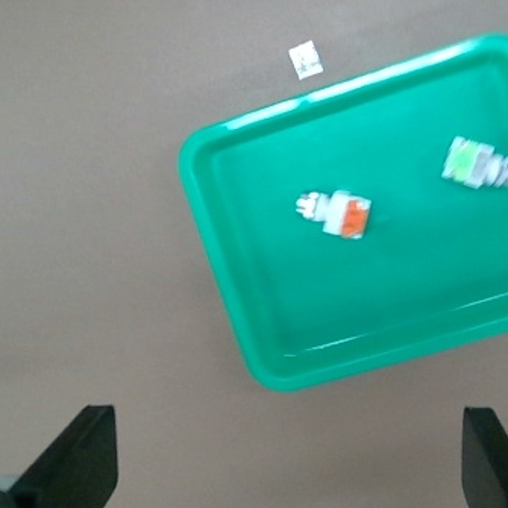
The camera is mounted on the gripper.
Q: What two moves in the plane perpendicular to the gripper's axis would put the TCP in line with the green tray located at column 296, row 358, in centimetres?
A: left by 2.3; down by 13.4
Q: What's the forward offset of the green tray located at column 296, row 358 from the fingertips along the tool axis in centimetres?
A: 40.9
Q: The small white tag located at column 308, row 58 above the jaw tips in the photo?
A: Yes
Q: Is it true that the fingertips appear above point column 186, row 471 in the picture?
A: Yes
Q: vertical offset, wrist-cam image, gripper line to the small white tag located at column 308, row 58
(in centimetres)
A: up by 15.8
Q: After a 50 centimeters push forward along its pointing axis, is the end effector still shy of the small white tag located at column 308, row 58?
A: No
